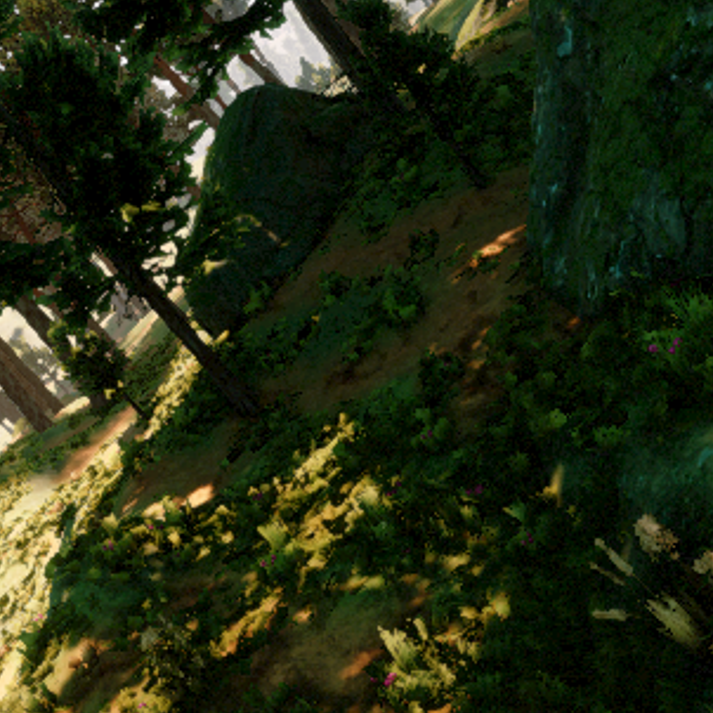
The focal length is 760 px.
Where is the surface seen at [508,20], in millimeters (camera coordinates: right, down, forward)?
(4018, -9298, 21239)

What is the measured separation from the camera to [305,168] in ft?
54.5

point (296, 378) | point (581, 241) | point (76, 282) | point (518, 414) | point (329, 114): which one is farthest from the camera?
point (329, 114)

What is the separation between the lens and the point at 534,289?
31.3 ft

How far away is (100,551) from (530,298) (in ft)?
20.6

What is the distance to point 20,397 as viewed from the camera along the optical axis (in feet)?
111

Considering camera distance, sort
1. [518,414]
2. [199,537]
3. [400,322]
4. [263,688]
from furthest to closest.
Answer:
[400,322] → [199,537] → [518,414] → [263,688]

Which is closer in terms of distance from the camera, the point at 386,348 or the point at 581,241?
the point at 581,241

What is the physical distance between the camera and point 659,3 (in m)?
7.30

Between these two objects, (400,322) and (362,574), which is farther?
(400,322)

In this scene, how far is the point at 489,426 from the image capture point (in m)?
7.61

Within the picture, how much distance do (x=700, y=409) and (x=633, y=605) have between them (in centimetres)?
125

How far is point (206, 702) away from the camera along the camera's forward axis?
22.5 ft

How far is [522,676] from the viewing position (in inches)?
206

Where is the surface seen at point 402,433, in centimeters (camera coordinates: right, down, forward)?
(45, 85, 899)

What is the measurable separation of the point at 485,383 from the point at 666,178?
9.22 feet

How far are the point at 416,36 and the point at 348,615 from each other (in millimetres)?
9020

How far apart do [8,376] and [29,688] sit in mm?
28388

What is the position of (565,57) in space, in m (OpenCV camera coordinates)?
(2.43, -3.64, 9.49)

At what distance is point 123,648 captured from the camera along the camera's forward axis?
27.5ft

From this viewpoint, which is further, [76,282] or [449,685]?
[76,282]

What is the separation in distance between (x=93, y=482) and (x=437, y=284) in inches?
302

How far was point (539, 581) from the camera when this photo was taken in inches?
228
